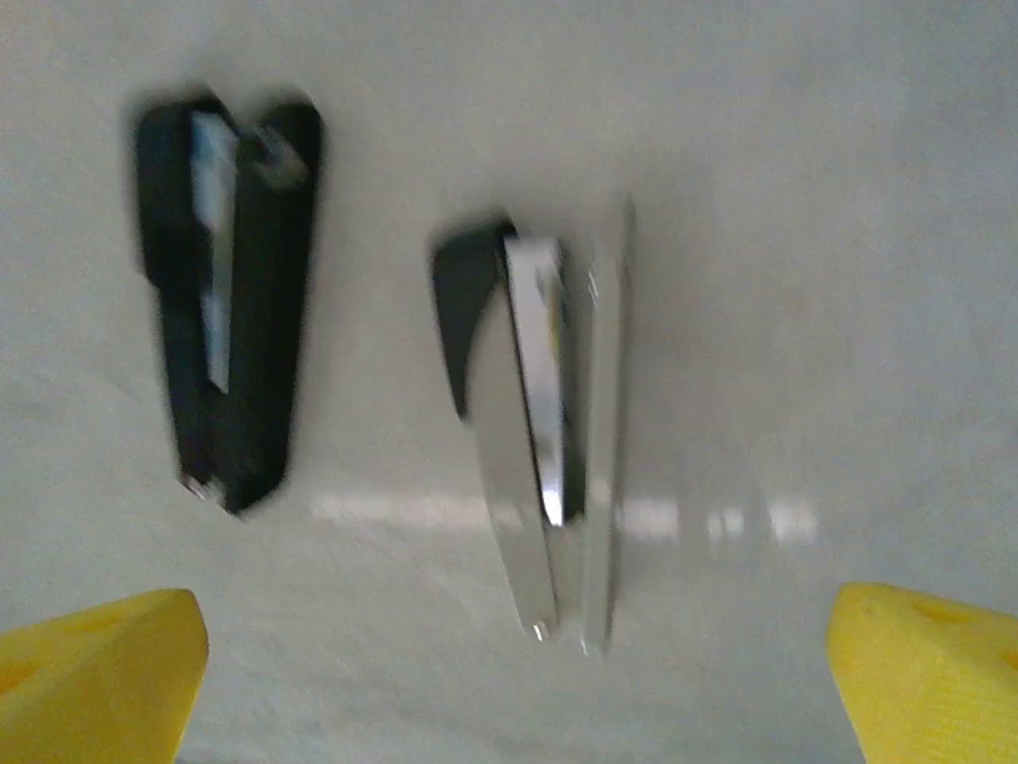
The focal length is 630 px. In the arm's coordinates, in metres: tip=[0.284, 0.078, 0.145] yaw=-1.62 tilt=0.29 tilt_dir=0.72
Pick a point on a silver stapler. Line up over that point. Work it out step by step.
Silver stapler: pixel (533, 414)
Going straight down, the gripper lands at: (584, 397)
Gap right in the image ≈ -0.017 m
Gap up in the image ≈ -0.005 m
Image right, in the arm's axes = (cos(yaw), sin(yaw)) = (cos(-1.62), sin(-1.62)) = (-0.049, -0.999)
Image up, in the arm's axes = (-sin(yaw), cos(yaw)) = (0.999, -0.049)
Move = gap right · image right + gap up · image up = -0.017 · (-0.049, -0.999) + (-0.005) · (0.999, -0.049) = (-0.004, 0.017) m
Goal = tip + move = (0.284, 0.078) + (-0.004, 0.017) = (0.280, 0.095) m
Length of the move = √((-0.004)² + 0.017²) = 0.017 m
Lined up to begin with (within 0.02 m)? 0.017 < 0.02, so yes
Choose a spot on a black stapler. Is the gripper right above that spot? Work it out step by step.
Black stapler: pixel (233, 335)
Going straight down, the gripper lands at: (584, 397)
Gap right in the image ≈ -0.126 m
Gap up in the image ≈ 0.021 m
Image right, in the arm's axes = (cos(yaw), sin(yaw)) = (cos(-1.62), sin(-1.62)) = (-0.049, -0.999)
Image up, in the arm's axes = (-sin(yaw), cos(yaw)) = (0.999, -0.049)
Move = gap right · image right + gap up · image up = -0.126 · (-0.049, -0.999) + 0.021 · (0.999, -0.049) = (0.027, 0.125) m
Goal = tip + move = (0.284, 0.078) + (0.027, 0.125) = (0.311, 0.203) m
Length of the move = √(0.027² + 0.125²) = 0.128 m
Lined up (within 0.02 m)? 0.128 ≥ 0.02, so no
